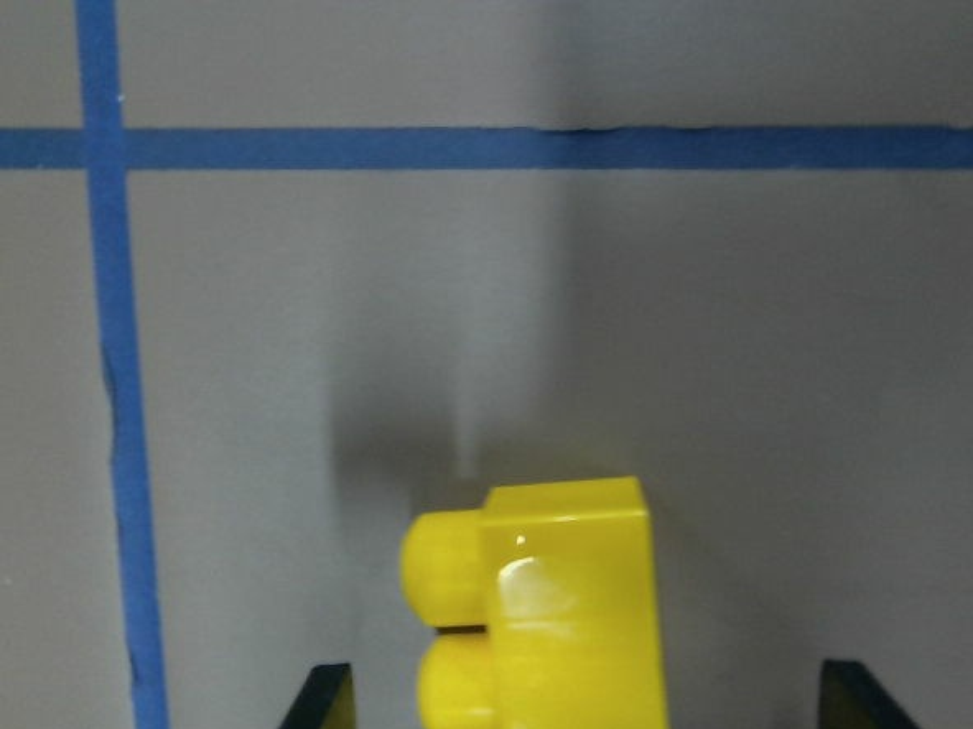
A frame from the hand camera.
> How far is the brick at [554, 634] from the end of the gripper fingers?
0.011 m.
